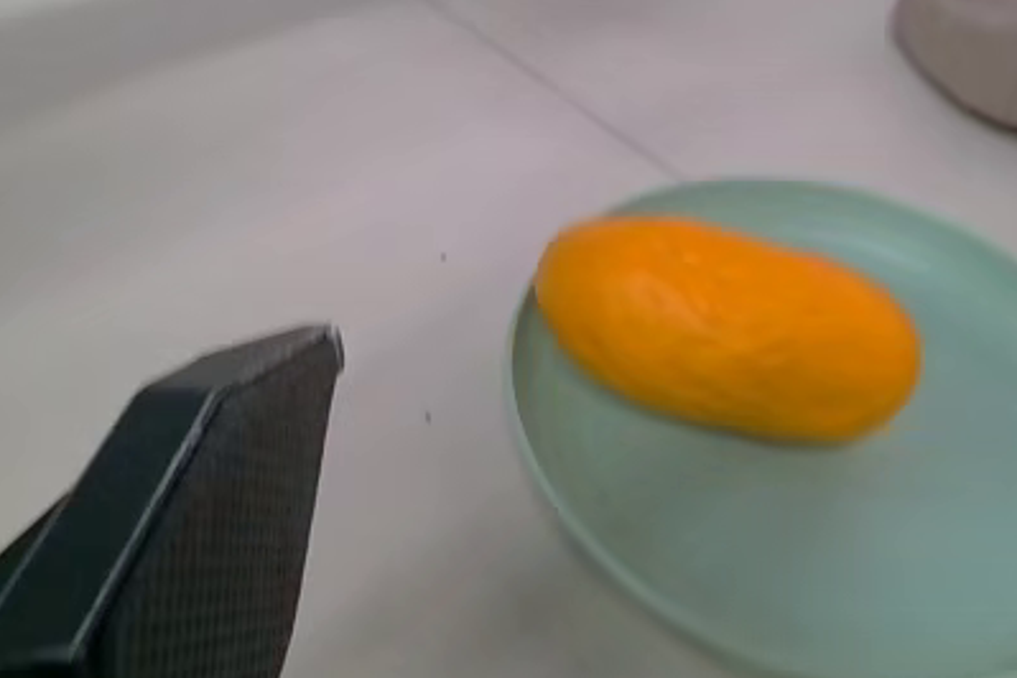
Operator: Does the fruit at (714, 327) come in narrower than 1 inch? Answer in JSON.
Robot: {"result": false}
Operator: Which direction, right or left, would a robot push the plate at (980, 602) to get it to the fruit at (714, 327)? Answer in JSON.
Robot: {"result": "left"}
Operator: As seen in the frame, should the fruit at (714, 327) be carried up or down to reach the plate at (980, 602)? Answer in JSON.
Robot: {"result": "down"}
